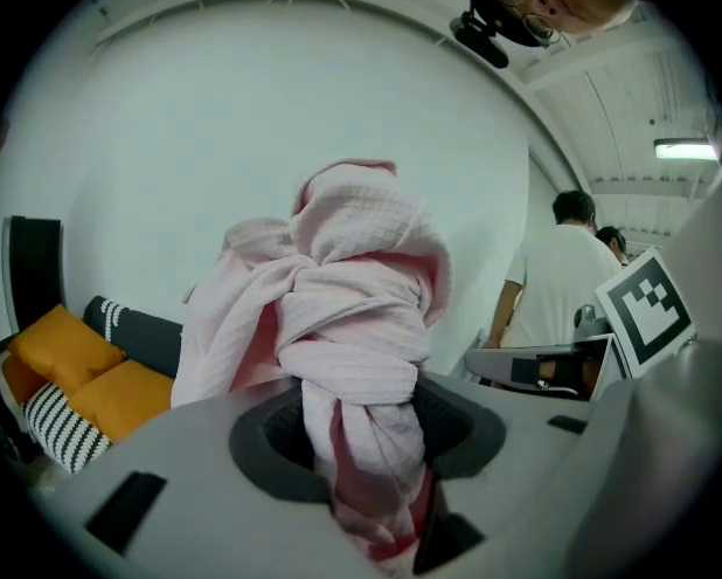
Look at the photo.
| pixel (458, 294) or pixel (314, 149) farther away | pixel (458, 294) |
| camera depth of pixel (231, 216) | 21.2 inches |
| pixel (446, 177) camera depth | 28.1 inches |
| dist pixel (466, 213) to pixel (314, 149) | 30.6 inches |
